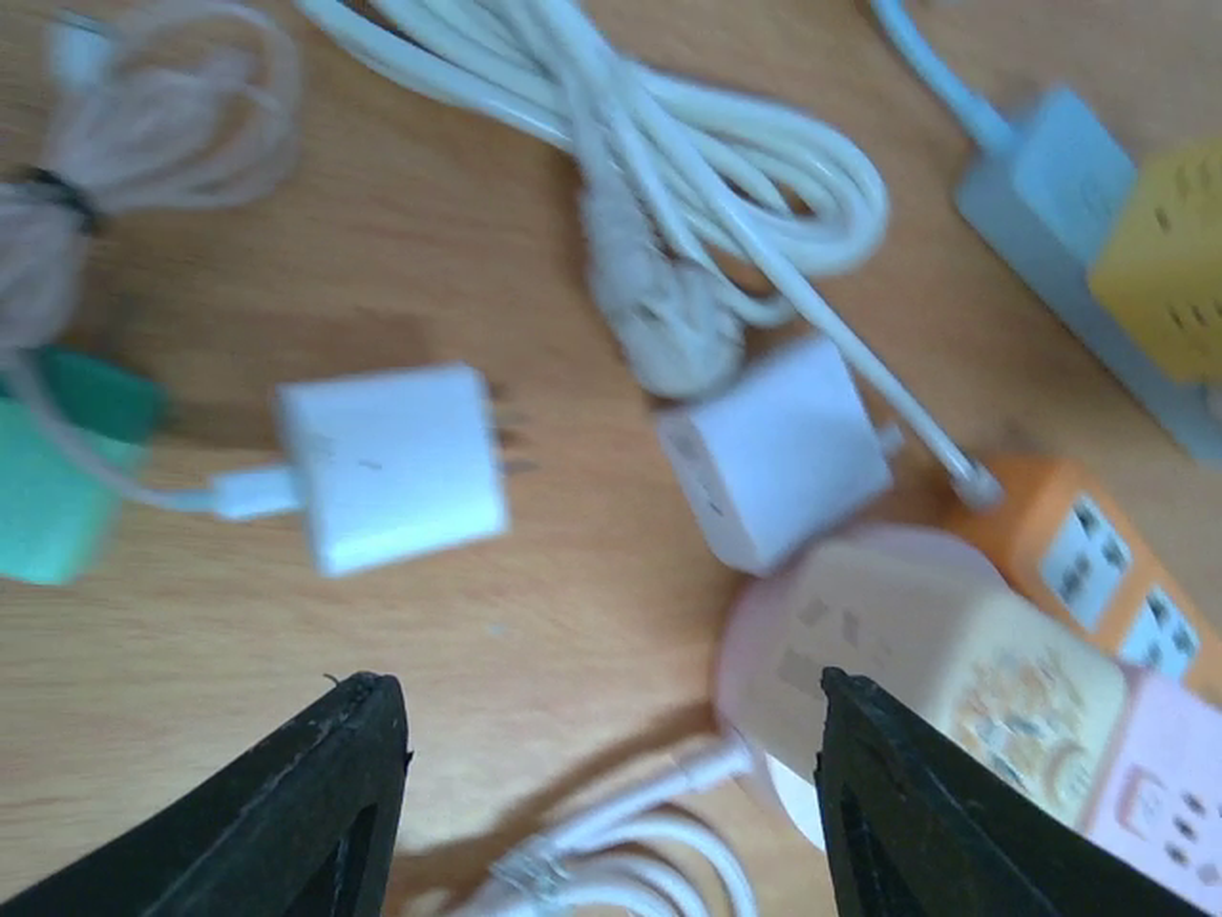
After rotating the image a quarter turn to the left, would the white cube adapter sit above or below the white charger plug? Answer: Above.
If the white charger plug were stacked directly on top of the white cube adapter, which way would the white charger plug have to shift sideways in the image: right or left? Answer: Right.
After a quarter turn clockwise of the image, which of the white cube adapter or the cream cube socket lies closer to the right edge? Answer: The white cube adapter.
Going by the picture, should the cream cube socket be shifted left or right to make it more off-centre? Answer: Right.
